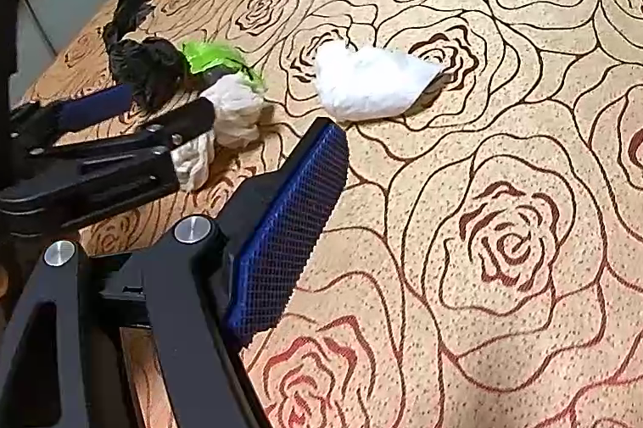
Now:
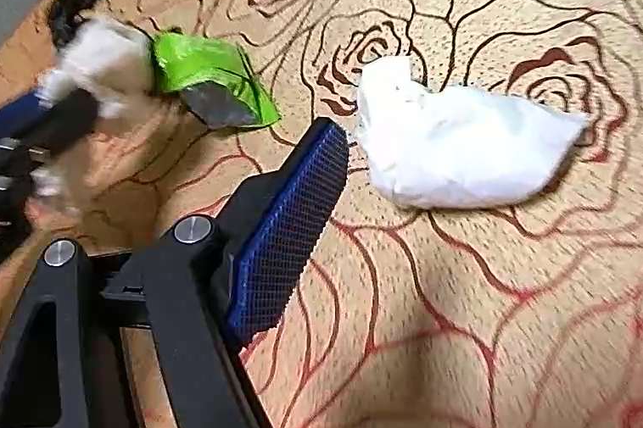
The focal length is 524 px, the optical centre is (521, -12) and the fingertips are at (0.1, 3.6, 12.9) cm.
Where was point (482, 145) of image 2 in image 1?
[382, 75]
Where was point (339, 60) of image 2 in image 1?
[304, 54]
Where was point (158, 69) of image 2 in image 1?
[186, 64]
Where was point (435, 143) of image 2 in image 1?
[357, 72]
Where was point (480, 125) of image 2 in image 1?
[383, 63]
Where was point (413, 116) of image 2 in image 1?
[346, 61]
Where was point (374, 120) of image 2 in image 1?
[323, 70]
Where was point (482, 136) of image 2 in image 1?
[383, 69]
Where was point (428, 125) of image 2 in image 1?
[352, 66]
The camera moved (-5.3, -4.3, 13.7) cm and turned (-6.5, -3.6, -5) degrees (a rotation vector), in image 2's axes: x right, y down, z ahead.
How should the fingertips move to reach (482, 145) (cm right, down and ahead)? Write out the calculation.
Match in image 1: (382, 75)
Lens distortion: small
With the camera's turn undone = (382, 75) rotated by (6.5, 3.6, 5) degrees = (414, 3)
Disparity in y = 3 − 145 = -142 px
Pixels from centre = 3 − (-12) = 15 px
Depth = (focal length × move down − pixels from centre × move ahead) ÷ disparity = (524 × (-4.3) − 15 × 13.7) ÷ (-142) = (-2253.2 − 205.5) ÷ (-142) = -2458.7 ÷ (-142) = 17.3 cm
Right of the camera = (x − centre x) × depth ÷ focal length = (482 − 521) × 17.3 ÷ 524 = -1.3 cm
Down from the camera = (y − centre y) × depth ÷ focal length = (145 − (-12)) × 17.3 ÷ 524 = 5.2 cm
Offset = (right, down, depth) − fingertips = (-1.3, 5.2, 17.3) − (0.1, 3.6, 12.9) = (-1.4, 1.6, 4.4) cm
Between the fingers? no
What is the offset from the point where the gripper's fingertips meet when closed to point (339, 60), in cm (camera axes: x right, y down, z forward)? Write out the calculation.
Match in image 1: (304, 54)
Lens distortion: large, but it mostly cancels out here
With the camera's turn undone = (304, 54) rotated by (6.5, 3.6, 5) degrees = (341, -24)
Disparity in y = -24 − 60 = -84 px
Pixels from centre = -24 − (-12) = -12 px
Depth = (focal length × move down − pixels from centre × move ahead) ÷ disparity = (524 × (-4.3) − (-12) × 13.7) ÷ (-84) = (-2253.2 − (-164.4)) ÷ (-84) = -2088.8 ÷ (-84) = 24.9 cm
Right of the camera ≈ -9.1 cm
Down from the camera ≈ 3.6 cm
Offset = (right, down, depth) − fingertips = (-9.1, 3.6, 24.9) − (0.1, 3.6, 12.9) = (-9.2, 0.0, 12.0) cm
Between the fingers? no
